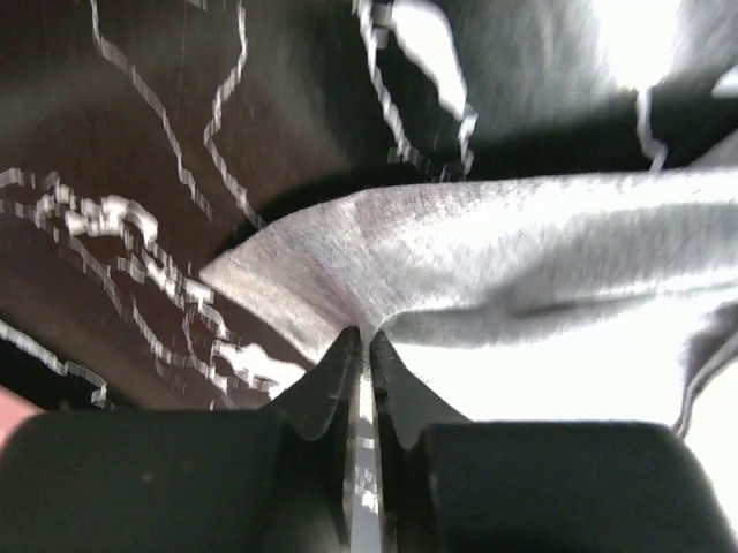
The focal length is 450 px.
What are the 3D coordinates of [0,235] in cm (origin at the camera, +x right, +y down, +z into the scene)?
(-12.4, -1.5, 14.9)

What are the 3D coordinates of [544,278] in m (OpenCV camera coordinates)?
(0.048, -0.001, 0.123)

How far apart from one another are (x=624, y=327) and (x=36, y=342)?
0.221 m

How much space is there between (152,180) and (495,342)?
11.1cm

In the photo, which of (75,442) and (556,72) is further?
(556,72)

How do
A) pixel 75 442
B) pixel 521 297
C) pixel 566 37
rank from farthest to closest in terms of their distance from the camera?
pixel 521 297 → pixel 566 37 → pixel 75 442

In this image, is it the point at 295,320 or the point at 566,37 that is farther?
the point at 295,320

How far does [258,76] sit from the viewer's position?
0.104 meters

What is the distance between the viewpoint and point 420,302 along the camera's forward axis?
0.135 meters

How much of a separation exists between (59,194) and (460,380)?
5.46 inches

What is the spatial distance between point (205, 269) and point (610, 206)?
0.390 ft

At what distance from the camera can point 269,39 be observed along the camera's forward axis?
0.323ft

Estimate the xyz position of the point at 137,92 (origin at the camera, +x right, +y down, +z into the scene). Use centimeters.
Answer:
(-5.8, -4.7, 11.0)

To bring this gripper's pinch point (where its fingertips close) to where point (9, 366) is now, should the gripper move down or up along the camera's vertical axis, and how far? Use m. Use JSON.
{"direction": "down", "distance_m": 0.020}

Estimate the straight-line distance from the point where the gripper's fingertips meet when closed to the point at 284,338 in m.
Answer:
0.032

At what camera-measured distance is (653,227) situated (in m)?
0.109

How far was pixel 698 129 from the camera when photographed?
98 mm

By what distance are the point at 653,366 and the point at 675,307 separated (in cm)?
2.7

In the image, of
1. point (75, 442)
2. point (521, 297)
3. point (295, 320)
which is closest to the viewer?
point (75, 442)

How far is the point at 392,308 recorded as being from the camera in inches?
5.35

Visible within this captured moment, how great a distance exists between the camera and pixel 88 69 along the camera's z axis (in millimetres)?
108

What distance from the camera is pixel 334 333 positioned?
0.481ft

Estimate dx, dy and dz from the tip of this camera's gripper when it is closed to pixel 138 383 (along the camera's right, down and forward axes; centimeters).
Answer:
(-10.0, 2.6, 4.7)

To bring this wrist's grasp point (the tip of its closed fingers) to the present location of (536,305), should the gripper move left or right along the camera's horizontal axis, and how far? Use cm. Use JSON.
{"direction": "right", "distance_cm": 4.9}

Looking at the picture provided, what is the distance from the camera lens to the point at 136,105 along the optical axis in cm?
11.3

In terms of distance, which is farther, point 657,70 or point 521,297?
point 521,297

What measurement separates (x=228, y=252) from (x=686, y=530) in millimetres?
131
